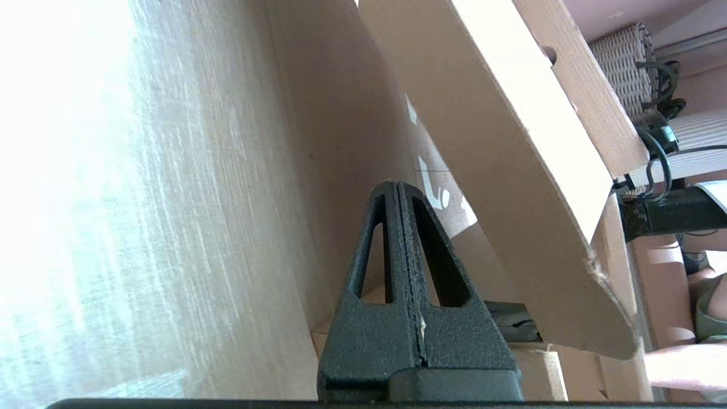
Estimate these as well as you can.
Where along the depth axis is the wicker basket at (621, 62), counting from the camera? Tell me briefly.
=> Depth: 988 mm.
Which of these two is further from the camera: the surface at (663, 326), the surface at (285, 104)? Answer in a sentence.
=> I'd go with the surface at (663, 326).
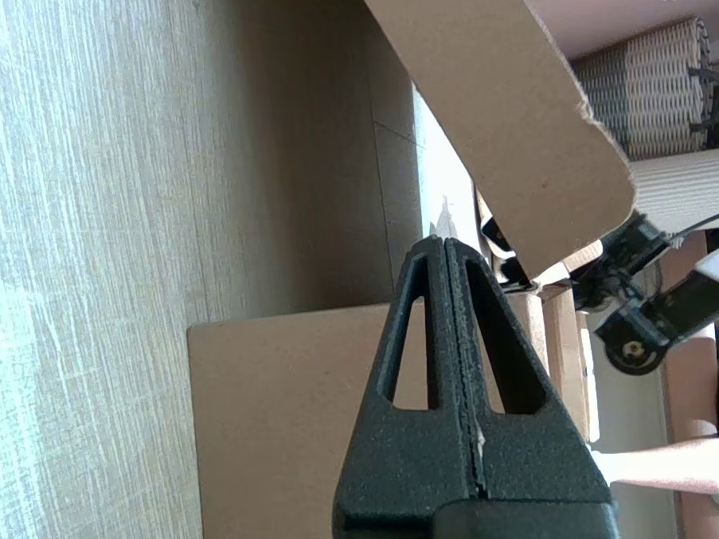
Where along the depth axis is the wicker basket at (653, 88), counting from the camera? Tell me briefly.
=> Depth: 1056 mm.
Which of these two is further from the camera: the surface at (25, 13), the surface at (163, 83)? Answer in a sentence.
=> I'd go with the surface at (163, 83).
